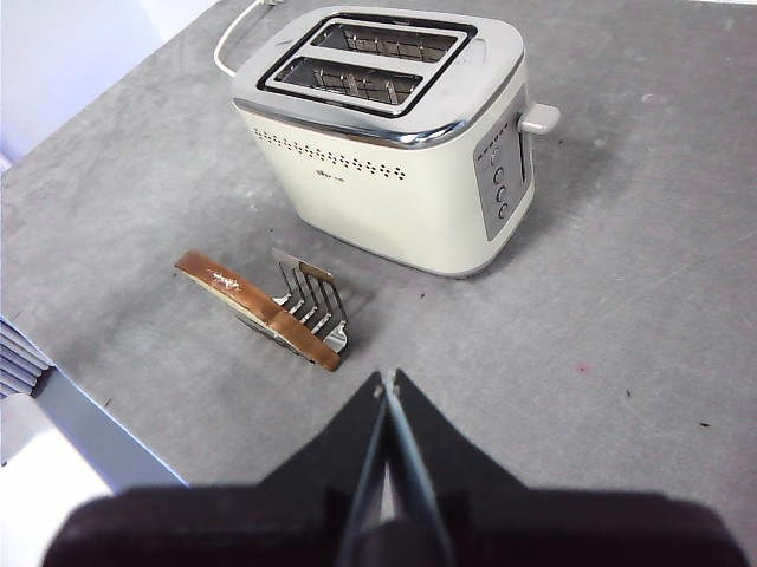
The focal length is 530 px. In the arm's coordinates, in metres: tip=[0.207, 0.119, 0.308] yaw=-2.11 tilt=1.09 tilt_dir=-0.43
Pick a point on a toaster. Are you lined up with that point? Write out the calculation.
Toaster: pixel (393, 118)
Where the gripper would land if it went straight down: below the image
Error right in the image ~ -0.020 m
Error up in the image ~ 0.282 m
Image right, in the arm's axes = (cos(yaw), sin(yaw)) = (cos(-2.11), sin(-2.11)) = (-0.513, -0.858)
Image up, in the arm's axes = (-sin(yaw), cos(yaw)) = (0.858, -0.513)
Move = error right * image right + error up * image up = -0.020 * (-0.513, -0.858) + 0.282 * (0.858, -0.513) = (0.252, -0.128) m
New position = tip + move = (0.207, 0.119) + (0.252, -0.128) = (0.459, -0.009) m
Distance to move = sqrt(0.252**2 + (-0.128)**2) = 0.283 m
Lined up (within 0.02 m)? 0.283 >= 0.02, so no
